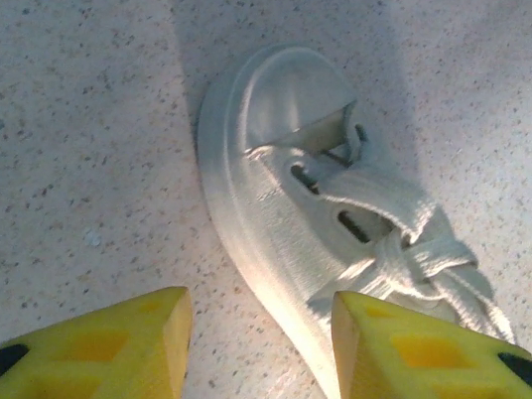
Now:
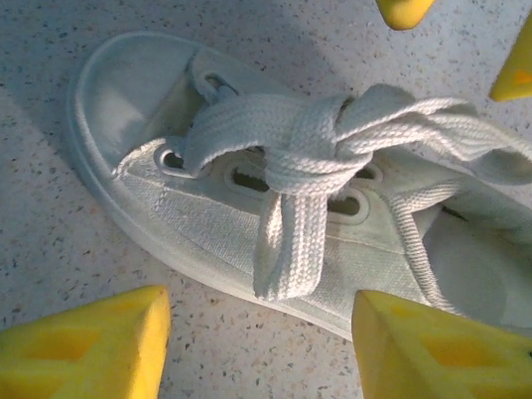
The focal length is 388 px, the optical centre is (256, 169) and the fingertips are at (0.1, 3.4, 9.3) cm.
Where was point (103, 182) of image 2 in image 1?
[233, 153]
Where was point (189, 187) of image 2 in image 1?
[297, 199]
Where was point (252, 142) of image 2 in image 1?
[389, 215]
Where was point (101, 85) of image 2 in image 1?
[278, 80]
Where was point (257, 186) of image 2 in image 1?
[357, 235]
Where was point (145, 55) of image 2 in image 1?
[321, 78]
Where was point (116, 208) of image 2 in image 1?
[227, 178]
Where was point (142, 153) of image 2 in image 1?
[279, 151]
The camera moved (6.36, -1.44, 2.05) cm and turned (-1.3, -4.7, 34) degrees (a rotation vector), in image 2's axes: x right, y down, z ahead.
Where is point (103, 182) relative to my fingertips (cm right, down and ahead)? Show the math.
Same point in image 1: (233, 153)
Lens distortion: small
With the camera's turn undone = (233, 153) rotated by (1.3, 4.7, -34) degrees = (255, 151)
Parallax in x = 255 − 103 = 152 px
Pixels from centre = 255 − 256 = -1 px
Depth = (focal length × move right − pixels from centre × move ahead) / parallax = (388 × 6.36 − (-1) × 2.05) / 152 = (2467.68 − (-2.05)) / 152 = 2469.73 / 152 = 16.2 cm
Right of the camera = (x − centre x) × depth / focal length = (103 − 256) × 16.2 / 388 = -6.4 cm
Down from the camera = (y − centre y) × depth / focal length = (182 − 169) × 16.2 / 388 = 0.5 cm
Offset = (right, down, depth) − fingertips = (-6.4, 0.5, 16.2) − (0.1, 3.4, 9.3) = (-6.5, -2.9, 6.9) cm
Would closing now pinch that exact spot? no
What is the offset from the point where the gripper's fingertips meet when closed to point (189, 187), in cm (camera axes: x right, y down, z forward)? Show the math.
Same point in image 1: (297, 199)
Lens distortion: small
With the camera's turn undone = (297, 199) rotated by (1.3, 4.7, -34) degrees = (335, 153)
Parallax in x = 335 − 189 = 146 px
Pixels from centre = 335 − 256 = 79 px
Depth = (focal length × move right − pixels from centre × move ahead) / parallax = (388 × 6.36 − 79 × 2.05) / 146 = (2467.68 − 161.95) / 146 = 2305.73 / 146 = 15.8 cm
Right of the camera = (x − centre x) × depth / focal length = (189 − 256) × 15.8 / 388 = -2.7 cm
Down from the camera = (y − centre y) × depth / focal length = (187 − 169) × 15.8 / 388 = 0.7 cm
Offset = (right, down, depth) − fingertips = (-2.7, 0.7, 15.8) − (0.1, 3.4, 9.3) = (-2.8, -2.7, 6.5) cm
Would closing now pinch that exact spot? no
